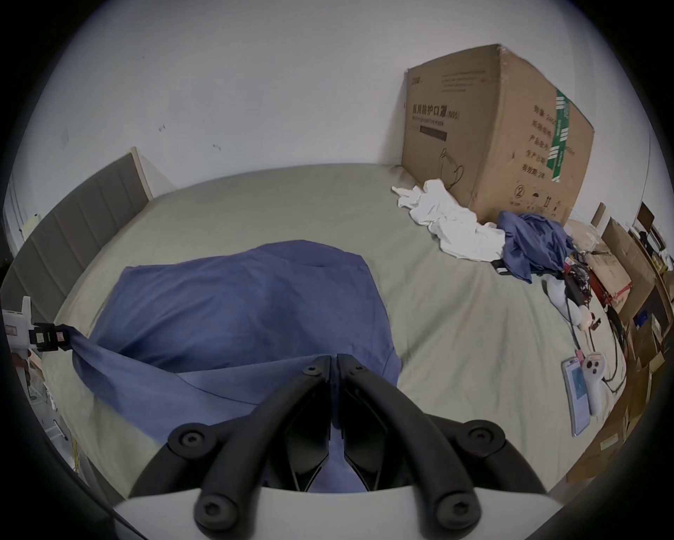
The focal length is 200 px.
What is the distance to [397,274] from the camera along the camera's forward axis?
0.33 meters

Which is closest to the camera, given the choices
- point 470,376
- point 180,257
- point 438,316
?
point 470,376

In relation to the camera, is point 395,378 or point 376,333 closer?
point 395,378

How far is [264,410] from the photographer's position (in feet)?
0.18

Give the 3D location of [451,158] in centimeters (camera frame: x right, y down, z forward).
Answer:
(32.6, -32.1, 45.1)

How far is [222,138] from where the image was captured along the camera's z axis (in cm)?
72.7

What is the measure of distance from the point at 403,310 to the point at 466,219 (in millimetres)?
281

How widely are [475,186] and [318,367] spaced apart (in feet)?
1.66

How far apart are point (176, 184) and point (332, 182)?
3.147 ft

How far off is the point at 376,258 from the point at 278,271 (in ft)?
0.57

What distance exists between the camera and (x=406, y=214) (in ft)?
1.58

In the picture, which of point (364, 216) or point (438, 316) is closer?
point (438, 316)

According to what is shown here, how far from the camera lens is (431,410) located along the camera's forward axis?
0.17 metres

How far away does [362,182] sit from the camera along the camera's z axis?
647 millimetres

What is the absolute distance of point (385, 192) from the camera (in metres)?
0.58

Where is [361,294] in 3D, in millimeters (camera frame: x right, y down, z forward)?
(36, 34, 286)

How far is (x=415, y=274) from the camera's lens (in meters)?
0.33

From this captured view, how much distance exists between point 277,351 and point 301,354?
31 millimetres

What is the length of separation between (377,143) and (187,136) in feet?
3.18

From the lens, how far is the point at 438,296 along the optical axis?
0.959ft

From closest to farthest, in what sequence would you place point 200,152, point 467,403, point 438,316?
point 467,403
point 438,316
point 200,152

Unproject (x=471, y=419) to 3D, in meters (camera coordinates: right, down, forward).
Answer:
(0.159, 0.177, 0.156)
